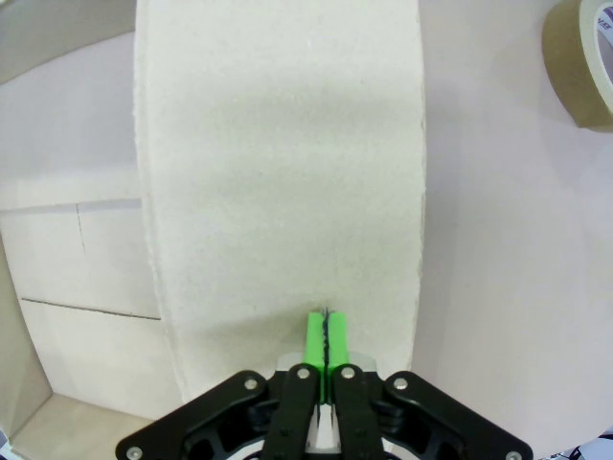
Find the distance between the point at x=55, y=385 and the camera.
28.9cm

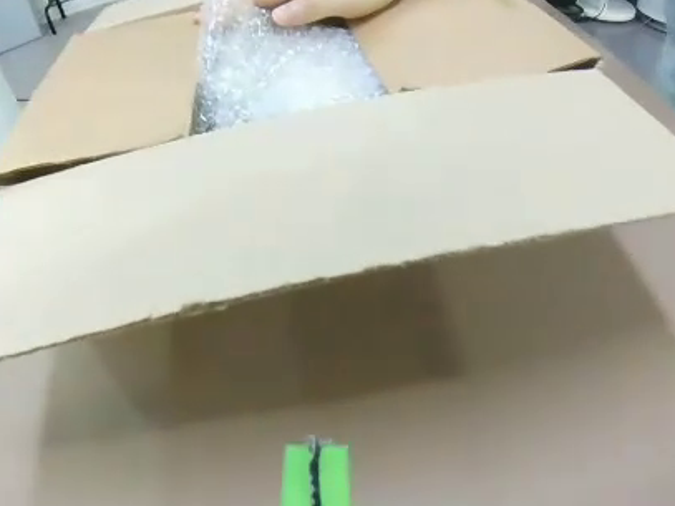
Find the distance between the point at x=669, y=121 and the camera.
44.1cm

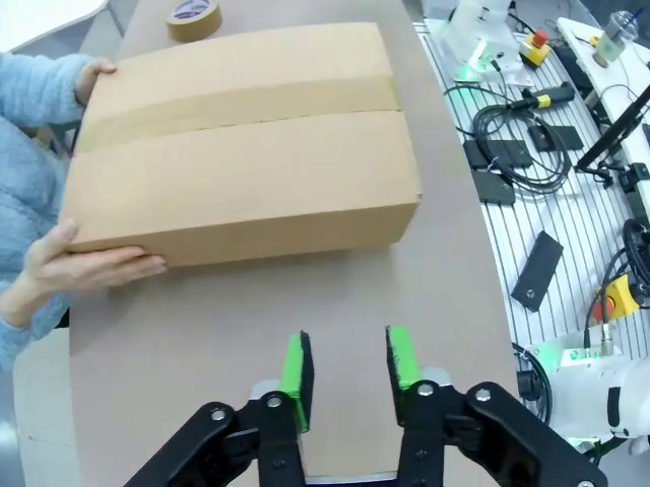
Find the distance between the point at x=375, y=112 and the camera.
33.4cm

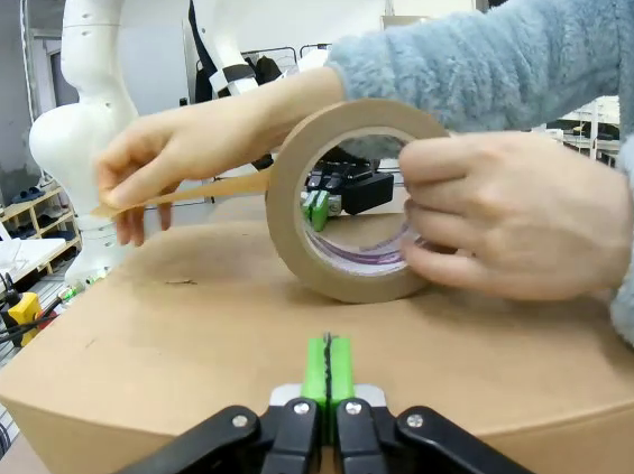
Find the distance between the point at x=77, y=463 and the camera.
15.4cm

